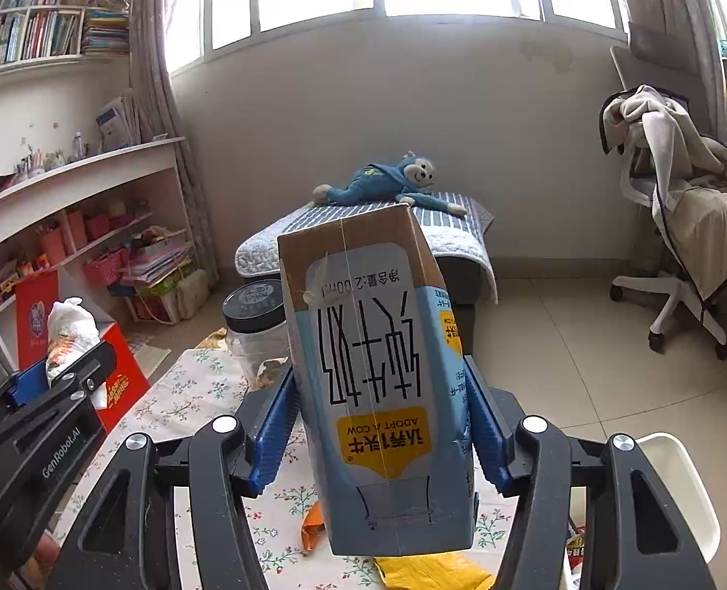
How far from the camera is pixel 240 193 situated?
48.60 inches

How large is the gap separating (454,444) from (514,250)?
122.8 centimetres

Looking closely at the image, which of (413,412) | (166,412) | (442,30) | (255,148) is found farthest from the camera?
(255,148)

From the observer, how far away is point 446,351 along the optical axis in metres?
0.092

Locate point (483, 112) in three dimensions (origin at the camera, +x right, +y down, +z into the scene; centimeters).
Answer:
(41.3, -63.9, 92.5)

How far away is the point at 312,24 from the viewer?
2.816ft

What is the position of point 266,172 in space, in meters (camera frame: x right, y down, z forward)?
(-0.392, -0.487, 1.171)

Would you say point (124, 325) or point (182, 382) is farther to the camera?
point (124, 325)

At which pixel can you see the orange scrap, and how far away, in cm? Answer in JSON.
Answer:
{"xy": [311, 528], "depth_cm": 25.0}

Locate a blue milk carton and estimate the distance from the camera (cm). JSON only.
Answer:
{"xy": [382, 386], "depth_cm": 9.0}

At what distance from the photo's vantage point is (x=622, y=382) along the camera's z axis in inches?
24.56

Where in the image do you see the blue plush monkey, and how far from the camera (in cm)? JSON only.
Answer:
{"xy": [387, 185], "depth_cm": 86.2}

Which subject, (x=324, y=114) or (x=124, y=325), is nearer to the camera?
(x=324, y=114)

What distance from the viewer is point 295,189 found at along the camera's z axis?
1.190 m

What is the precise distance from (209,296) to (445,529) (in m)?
1.474

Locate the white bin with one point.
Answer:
(683,489)

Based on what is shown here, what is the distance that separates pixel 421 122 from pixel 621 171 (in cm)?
76.6

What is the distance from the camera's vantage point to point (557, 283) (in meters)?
1.110

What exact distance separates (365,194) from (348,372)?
0.841m

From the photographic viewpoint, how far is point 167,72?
2.864ft

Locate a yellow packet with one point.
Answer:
(433, 582)

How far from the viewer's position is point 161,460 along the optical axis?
66mm
